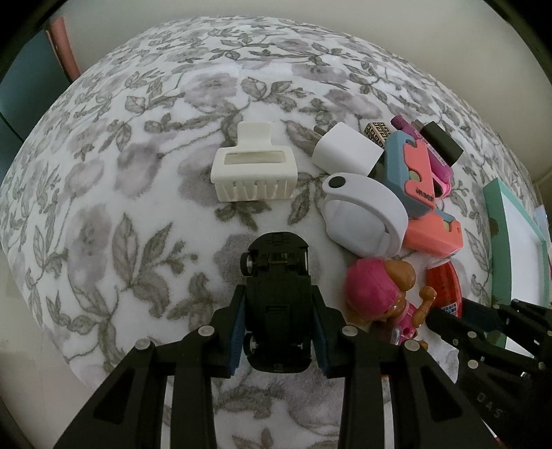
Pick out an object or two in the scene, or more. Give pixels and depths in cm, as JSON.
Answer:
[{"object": "tube", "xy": [443, 283], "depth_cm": 11.9}, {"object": "black toy car", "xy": [277, 273], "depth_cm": 10.6}]

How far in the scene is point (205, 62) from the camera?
20.6 cm

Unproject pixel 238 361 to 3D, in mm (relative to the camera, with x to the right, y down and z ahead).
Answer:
(-15, 51, 76)

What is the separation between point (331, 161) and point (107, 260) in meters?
0.18

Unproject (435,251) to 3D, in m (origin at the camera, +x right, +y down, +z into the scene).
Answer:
(0.126, 0.011, 0.131)

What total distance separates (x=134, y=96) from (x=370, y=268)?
313mm

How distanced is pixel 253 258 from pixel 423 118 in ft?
0.94

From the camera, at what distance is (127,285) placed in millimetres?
120

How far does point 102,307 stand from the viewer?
0.369ft

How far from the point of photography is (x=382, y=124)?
6.49 inches

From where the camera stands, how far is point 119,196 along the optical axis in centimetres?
13.9

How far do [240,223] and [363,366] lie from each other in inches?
4.37

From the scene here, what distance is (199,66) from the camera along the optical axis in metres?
0.20

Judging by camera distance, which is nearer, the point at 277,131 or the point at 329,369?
the point at 329,369

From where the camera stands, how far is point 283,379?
0.363ft

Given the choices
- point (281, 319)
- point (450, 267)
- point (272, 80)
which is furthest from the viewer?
point (272, 80)

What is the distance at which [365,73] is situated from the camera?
223mm

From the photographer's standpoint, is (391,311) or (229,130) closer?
(391,311)
